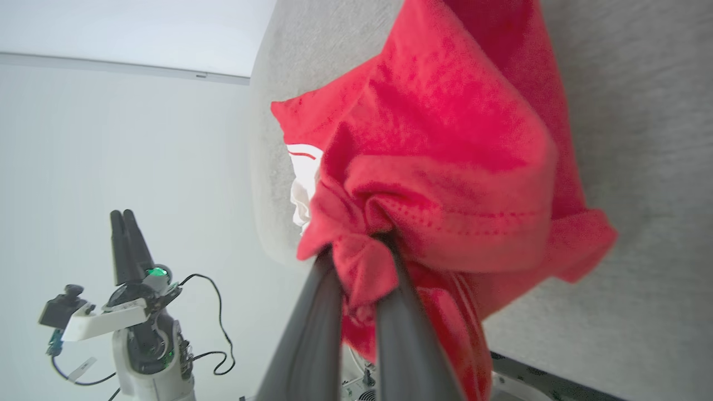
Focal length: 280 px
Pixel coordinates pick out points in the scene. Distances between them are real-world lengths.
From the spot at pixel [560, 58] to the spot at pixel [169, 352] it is 0.45 meters.
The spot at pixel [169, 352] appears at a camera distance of 0.32 meters.
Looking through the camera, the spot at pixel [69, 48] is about 0.77 meters away.
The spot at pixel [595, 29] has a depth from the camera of 0.10 meters.
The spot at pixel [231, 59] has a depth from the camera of 0.92 meters.
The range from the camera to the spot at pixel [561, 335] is 0.13 meters.
